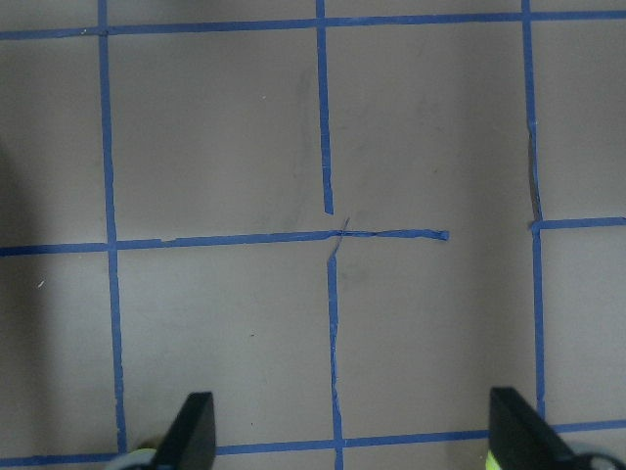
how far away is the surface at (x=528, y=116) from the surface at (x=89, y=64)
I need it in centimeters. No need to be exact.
Looks like 50 centimeters.

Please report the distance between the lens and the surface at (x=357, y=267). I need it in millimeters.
About 518 millimeters.

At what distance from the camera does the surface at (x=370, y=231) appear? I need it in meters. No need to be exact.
About 0.52 meters.

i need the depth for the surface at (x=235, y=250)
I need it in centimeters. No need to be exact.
That's 51 centimeters.

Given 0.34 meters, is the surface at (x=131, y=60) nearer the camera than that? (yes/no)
no

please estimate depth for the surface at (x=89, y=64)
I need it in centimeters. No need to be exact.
The surface at (x=89, y=64) sits about 50 centimeters away.

